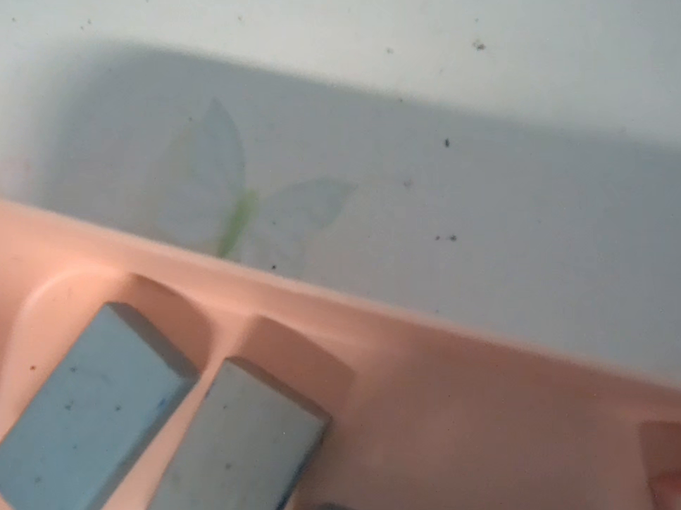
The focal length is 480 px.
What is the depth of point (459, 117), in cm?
11.0
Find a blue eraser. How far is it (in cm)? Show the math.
Position in the image: (117, 387)
Edge pixels: (39, 390), (135, 462)
Size in pixels = √((135 - 39)² + (462 - 390)²) = 120 px
Real size ≈ 2.6 cm
Depth = focal length × real size / size in pixels = 480 × 2.6 / 120 = 10.4 cm
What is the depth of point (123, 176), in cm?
12.0
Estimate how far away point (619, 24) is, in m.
0.11
